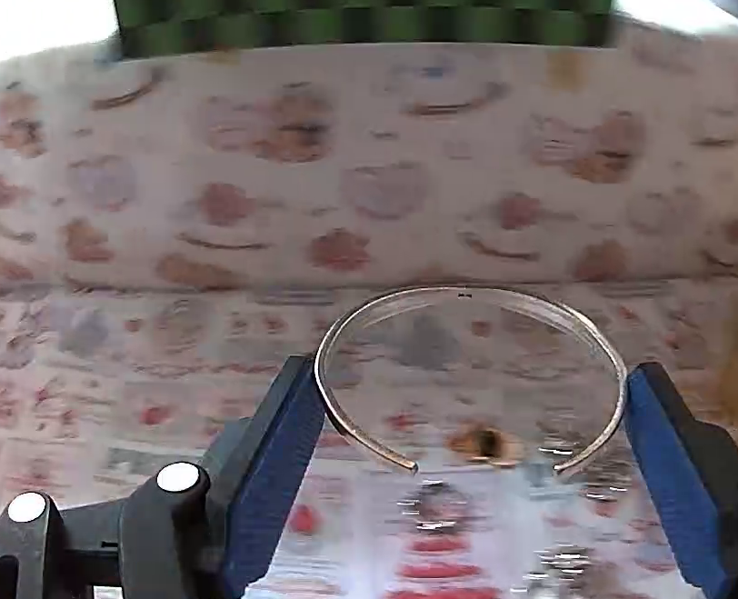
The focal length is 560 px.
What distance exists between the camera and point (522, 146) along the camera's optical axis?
217 millimetres

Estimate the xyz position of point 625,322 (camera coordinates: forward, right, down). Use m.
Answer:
(0.256, 0.126, 0.014)

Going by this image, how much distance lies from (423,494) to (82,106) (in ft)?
0.680

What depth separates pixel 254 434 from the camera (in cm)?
9.5

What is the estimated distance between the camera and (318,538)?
0.642 ft

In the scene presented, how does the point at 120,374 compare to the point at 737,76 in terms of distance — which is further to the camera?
the point at 120,374

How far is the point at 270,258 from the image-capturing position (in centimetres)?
26.6

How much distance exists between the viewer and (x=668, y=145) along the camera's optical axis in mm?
212

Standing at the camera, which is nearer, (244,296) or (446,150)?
(446,150)

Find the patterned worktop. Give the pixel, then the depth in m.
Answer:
[18, 435], 0.227 m

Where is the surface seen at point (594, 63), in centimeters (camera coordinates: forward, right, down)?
(18.5, 8.4, -8.9)

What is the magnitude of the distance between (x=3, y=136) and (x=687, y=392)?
0.340 m

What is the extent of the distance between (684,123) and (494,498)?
0.176m

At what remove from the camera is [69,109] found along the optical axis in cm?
20.4

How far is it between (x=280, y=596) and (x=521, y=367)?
0.472 feet

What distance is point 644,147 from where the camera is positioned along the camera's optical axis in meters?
0.213

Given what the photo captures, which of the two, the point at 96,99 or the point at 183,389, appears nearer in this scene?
the point at 96,99

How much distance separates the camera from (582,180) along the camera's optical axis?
0.748ft
